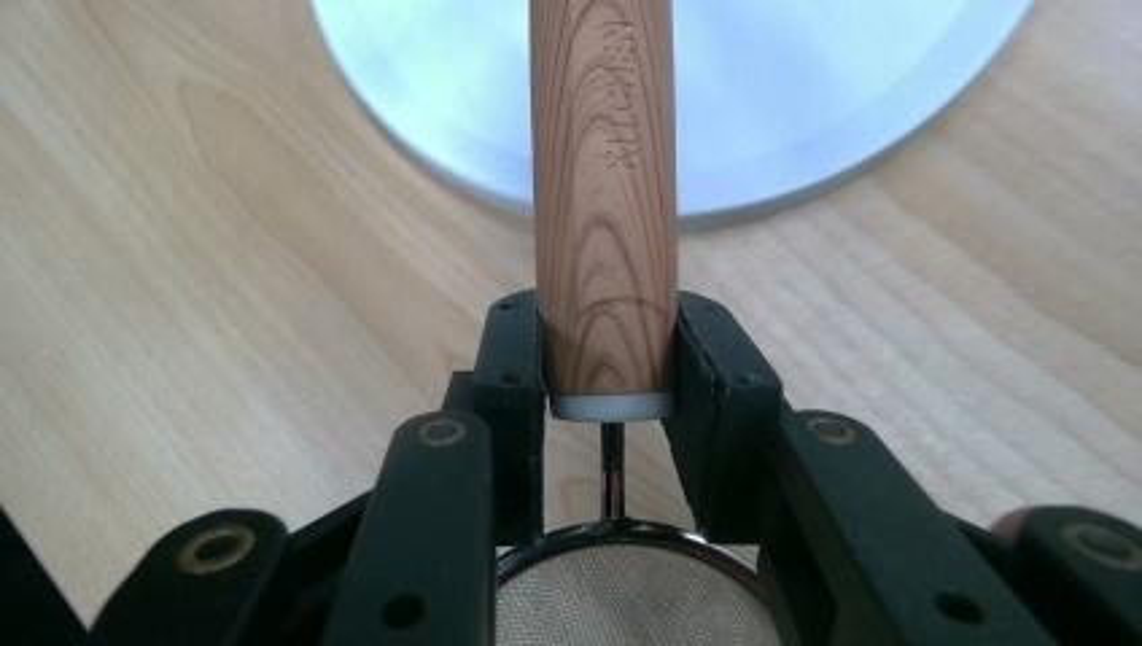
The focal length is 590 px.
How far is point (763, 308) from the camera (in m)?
0.15
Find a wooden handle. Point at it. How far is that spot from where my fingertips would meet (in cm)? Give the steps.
Where the fingertips would meet: pixel (615, 357), depth ≈ 11.2 cm
Wooden handle: pixel (604, 173), depth ≈ 9.1 cm
Forward = object depth - fingertip depth = 9.1 - 11.2 = -2.1 cm
Right of the fingertips ≈ -0.3 cm
Down from the fingertips ≈ -3.0 cm
Distance = √(forward² + right² + down²) = √((-2.1)² + (-0.3)² + (-3.0)²) = 3.7 cm
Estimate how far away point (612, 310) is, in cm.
9.2
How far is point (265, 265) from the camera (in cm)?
17.2
